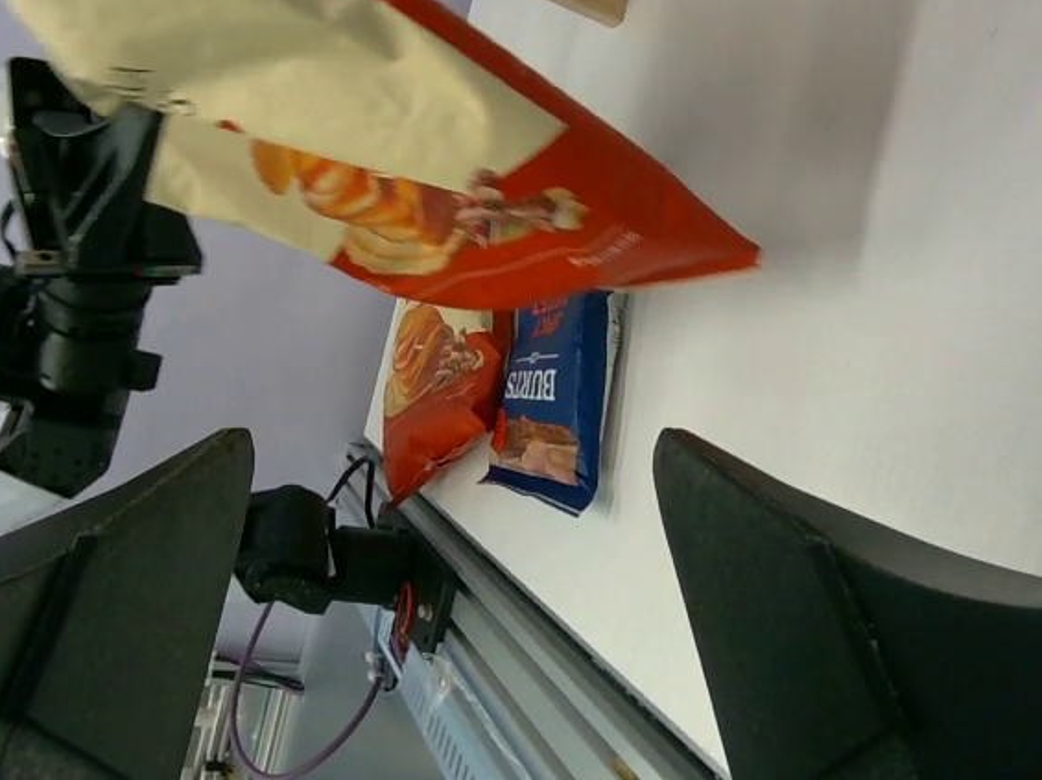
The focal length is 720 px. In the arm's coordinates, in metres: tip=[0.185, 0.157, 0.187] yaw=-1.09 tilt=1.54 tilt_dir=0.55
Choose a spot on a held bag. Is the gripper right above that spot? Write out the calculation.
Held bag: at (397, 172)
Where the gripper would land: (998, 555)
Gap right in the image ~ -0.033 m
Gap up in the image ~ 0.114 m
Image right, in the arm's axes = (cos(yaw), sin(yaw)) = (cos(-1.09), sin(-1.09)) = (0.462, -0.887)
Image up, in the arm's axes = (-sin(yaw), cos(yaw)) = (0.887, 0.462)
Move = gap right * image right + gap up * image up = -0.033 * (0.462, -0.887) + 0.114 * (0.887, 0.462) = (0.086, 0.082) m
Goal = tip + move = (0.185, 0.157) + (0.086, 0.082) = (0.271, 0.239) m
Distance to move = sqrt(0.086**2 + 0.082**2) = 0.119 m
Lined up (within 0.02 m)? 0.119 >= 0.02, so no
